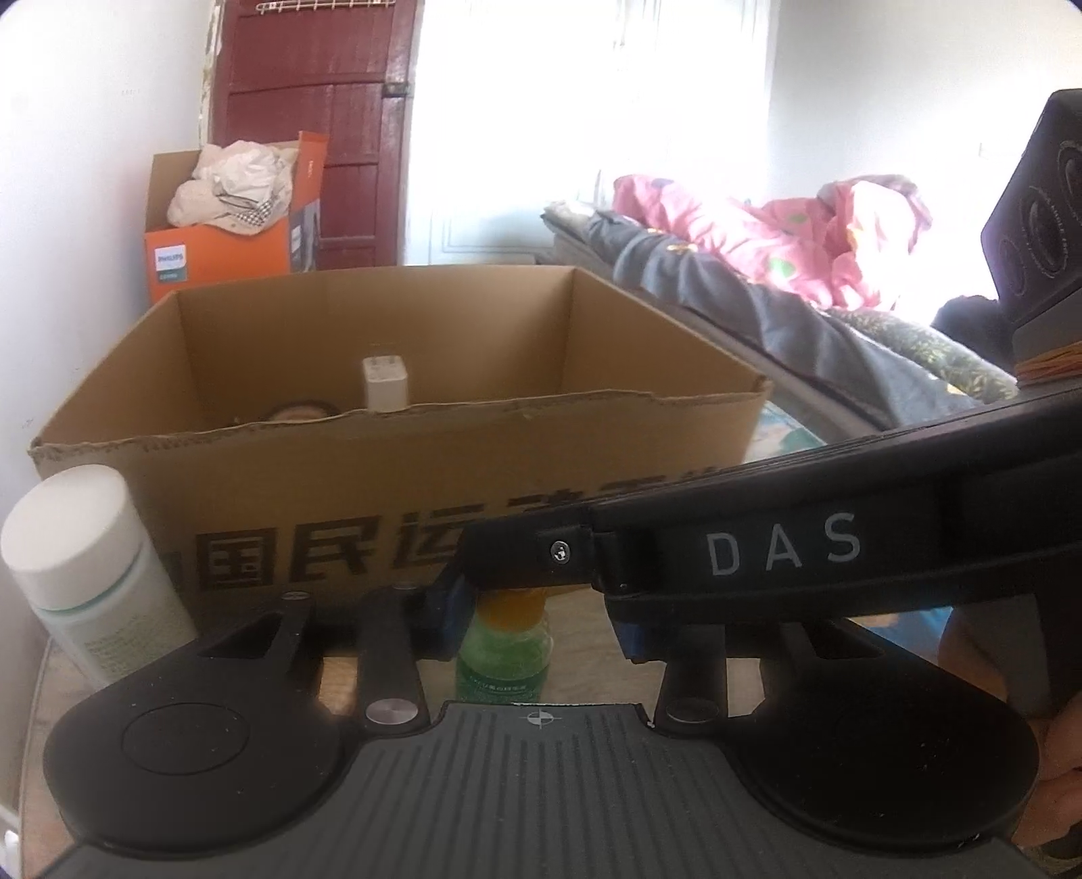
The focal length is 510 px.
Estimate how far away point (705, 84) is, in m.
1.761
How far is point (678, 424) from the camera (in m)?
0.196
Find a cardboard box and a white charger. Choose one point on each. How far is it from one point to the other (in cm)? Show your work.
Cardboard box: pixel (174, 398), depth ~ 25.6 cm
White charger: pixel (385, 373), depth ~ 31.5 cm
Offset across the image ~ 12.9 cm
Depth offset = 31.5 - 25.6 = 5.9 cm
Total distance = sqrt(offset across the image**2 + depth offset**2) = sqrt(12.9**2 + 5.9**2) = 14.2 cm
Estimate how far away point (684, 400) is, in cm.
18.9
